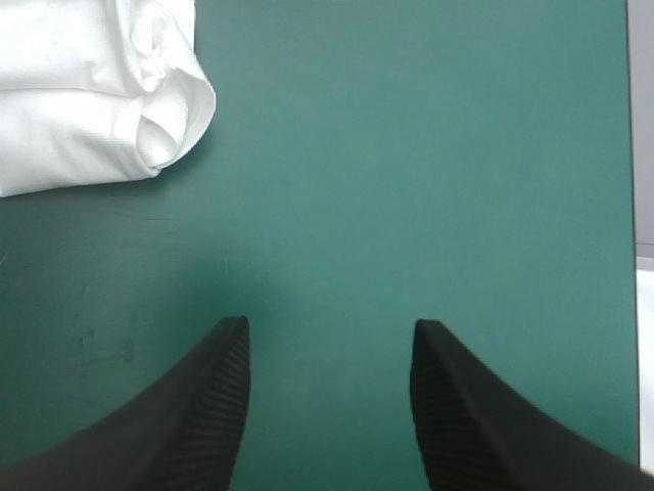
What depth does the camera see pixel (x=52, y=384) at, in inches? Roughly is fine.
Roughly 10 in.
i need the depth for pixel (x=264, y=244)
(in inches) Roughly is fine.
It's 12 in away.
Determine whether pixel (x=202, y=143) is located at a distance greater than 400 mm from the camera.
no
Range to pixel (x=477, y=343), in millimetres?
Close to 323 mm.
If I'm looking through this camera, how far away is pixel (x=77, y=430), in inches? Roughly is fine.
Roughly 10 in from the viewpoint.
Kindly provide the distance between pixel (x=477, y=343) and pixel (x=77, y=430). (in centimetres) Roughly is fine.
Around 23 cm.
